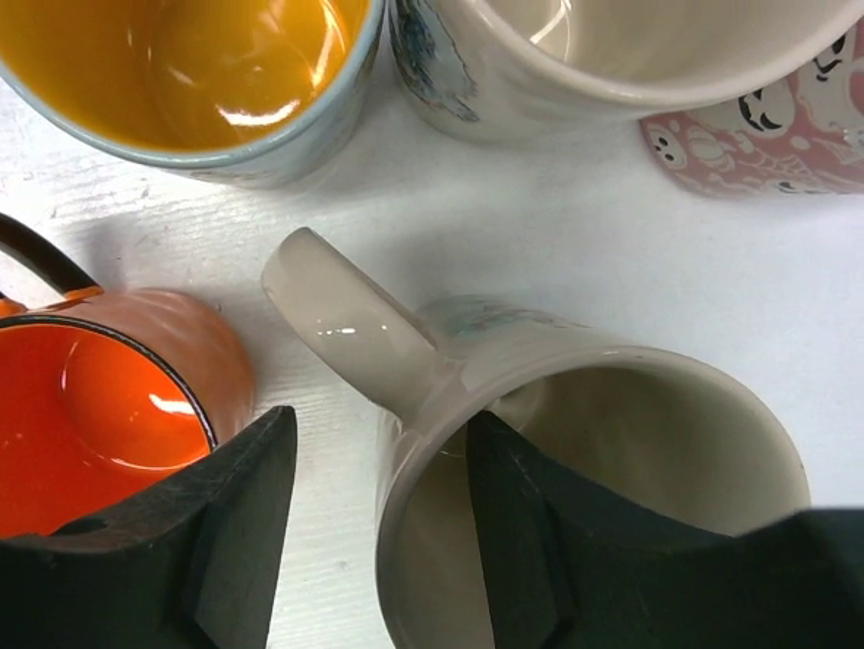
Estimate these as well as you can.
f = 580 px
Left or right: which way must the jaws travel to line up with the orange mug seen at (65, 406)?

Left!

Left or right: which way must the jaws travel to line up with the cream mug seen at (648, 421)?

Right!

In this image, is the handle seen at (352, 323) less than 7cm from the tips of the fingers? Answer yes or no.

Yes

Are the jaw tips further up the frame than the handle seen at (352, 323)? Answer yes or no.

No.

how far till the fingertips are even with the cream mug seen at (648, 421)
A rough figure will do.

Close to 1cm.

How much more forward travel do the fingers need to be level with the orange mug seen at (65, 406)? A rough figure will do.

5cm ahead.

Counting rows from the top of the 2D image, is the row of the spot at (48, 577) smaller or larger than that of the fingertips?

The row number is larger for the spot at (48, 577).

